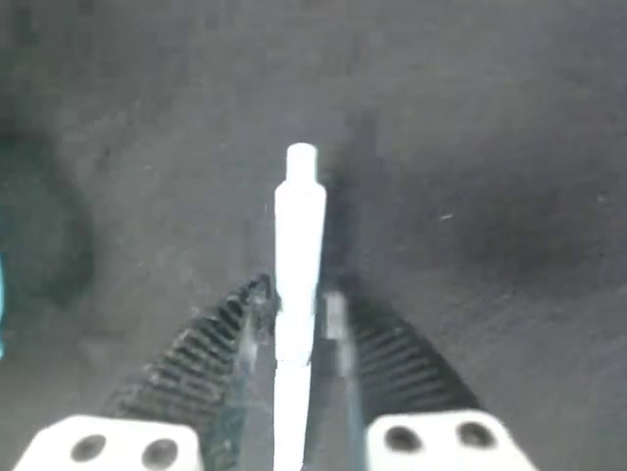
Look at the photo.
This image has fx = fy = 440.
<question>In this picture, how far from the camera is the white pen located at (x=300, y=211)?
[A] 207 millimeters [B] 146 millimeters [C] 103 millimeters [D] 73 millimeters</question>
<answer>[C] 103 millimeters</answer>
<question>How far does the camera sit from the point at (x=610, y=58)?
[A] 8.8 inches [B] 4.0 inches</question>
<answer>[B] 4.0 inches</answer>
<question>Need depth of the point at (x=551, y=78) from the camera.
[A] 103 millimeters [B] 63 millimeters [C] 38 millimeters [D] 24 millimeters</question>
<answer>[A] 103 millimeters</answer>
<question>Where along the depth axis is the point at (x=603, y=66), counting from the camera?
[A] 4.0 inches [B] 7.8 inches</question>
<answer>[A] 4.0 inches</answer>
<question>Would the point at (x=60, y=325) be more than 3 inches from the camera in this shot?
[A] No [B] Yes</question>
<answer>[B] Yes</answer>
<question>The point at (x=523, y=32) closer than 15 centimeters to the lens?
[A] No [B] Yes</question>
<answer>[B] Yes</answer>
